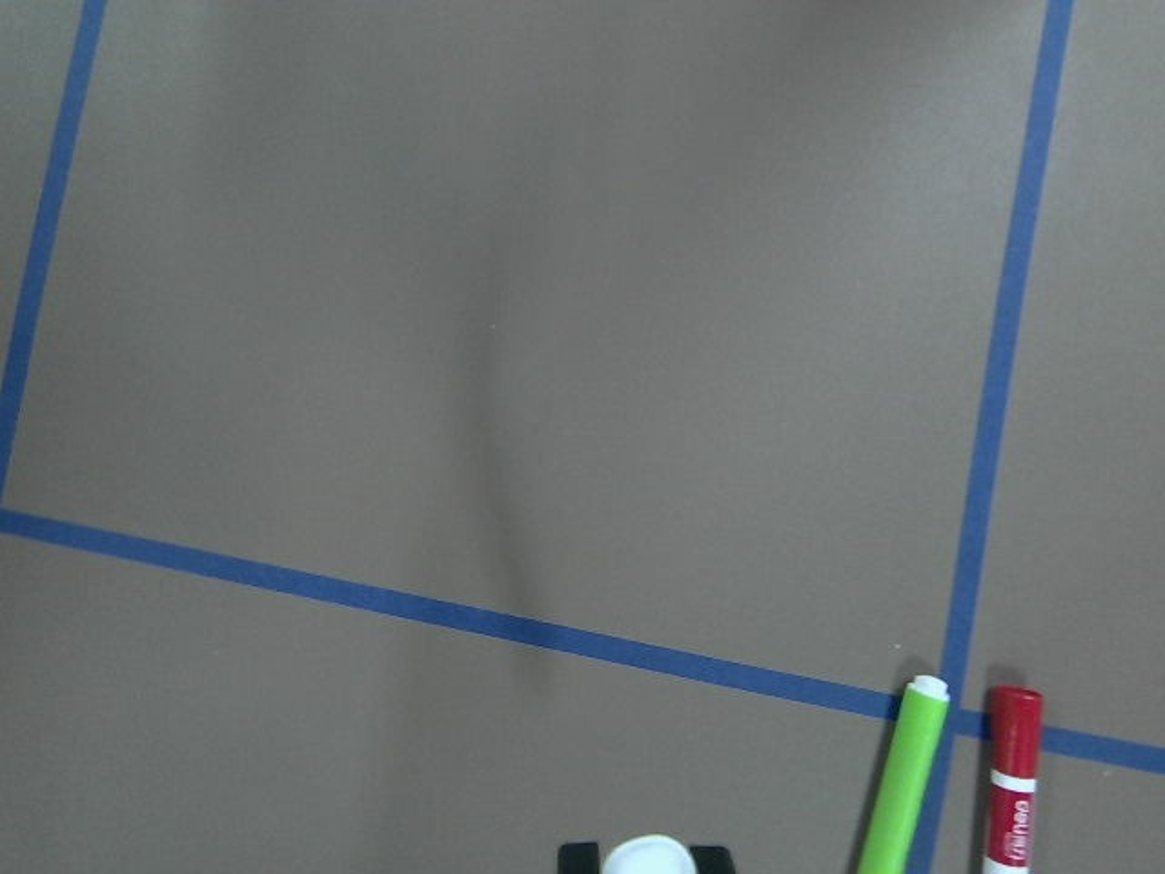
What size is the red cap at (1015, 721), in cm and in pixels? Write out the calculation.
Actual span ≈ 3.3 cm
Endpoints: (1012, 775), (1018, 686)
Span in pixels = √((1018 − 1012)² + (775 − 686)²) = 89 px
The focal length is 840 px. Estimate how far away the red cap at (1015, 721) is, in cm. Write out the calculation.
Distance from the camera = focal length × actual span ÷ span in pixels = 840 × 3.3 ÷ 89 = 31.1 cm
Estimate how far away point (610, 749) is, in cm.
33.7
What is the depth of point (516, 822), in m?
0.34
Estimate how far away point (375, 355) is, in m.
0.35
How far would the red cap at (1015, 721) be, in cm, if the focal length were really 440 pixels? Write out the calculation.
Distance from the camera = focal length × actual span ÷ span in pixels = 440 × 3.3 ÷ 89 = 16.3 cm
